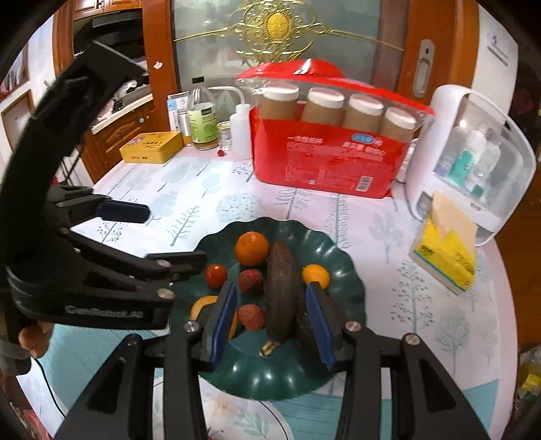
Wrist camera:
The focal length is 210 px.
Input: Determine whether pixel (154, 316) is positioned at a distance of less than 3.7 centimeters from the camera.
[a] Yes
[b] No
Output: [b] No
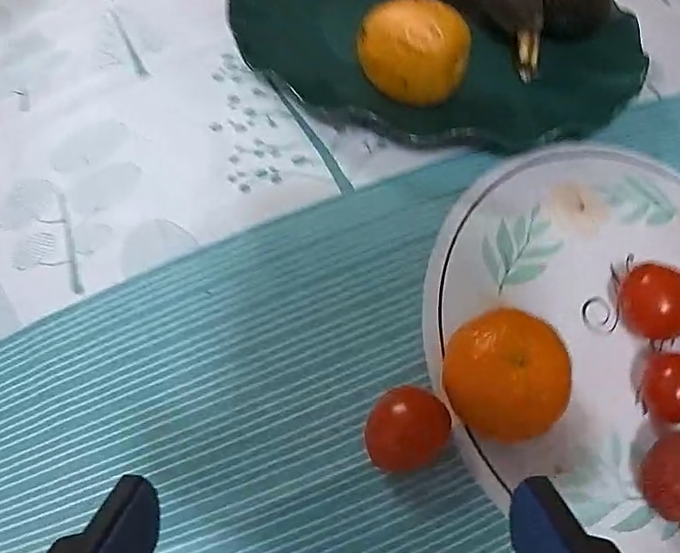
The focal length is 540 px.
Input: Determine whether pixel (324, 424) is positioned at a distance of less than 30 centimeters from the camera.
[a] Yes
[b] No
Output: [a] Yes
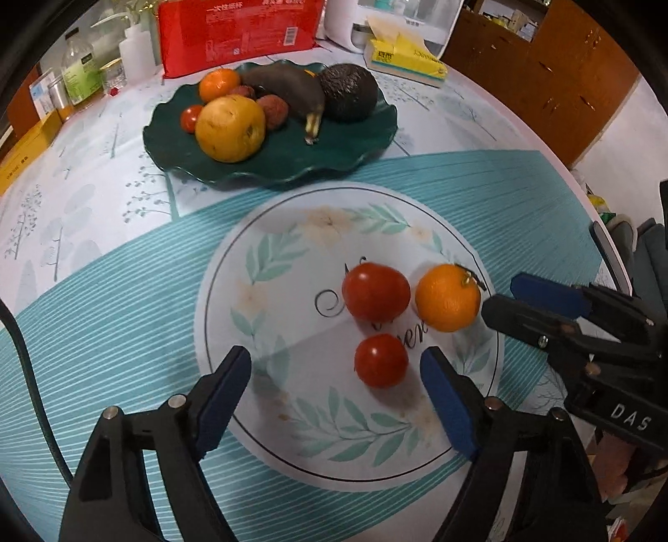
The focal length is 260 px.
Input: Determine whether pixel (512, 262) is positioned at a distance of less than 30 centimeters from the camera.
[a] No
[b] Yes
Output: [b] Yes
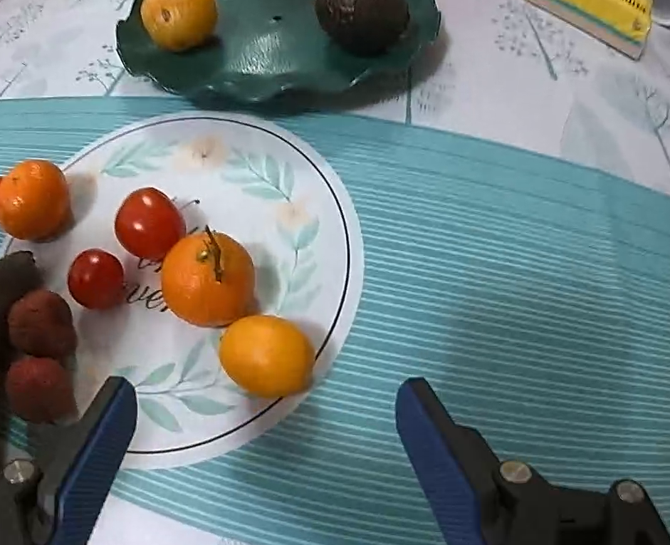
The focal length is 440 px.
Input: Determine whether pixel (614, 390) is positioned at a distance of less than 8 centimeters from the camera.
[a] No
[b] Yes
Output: [a] No
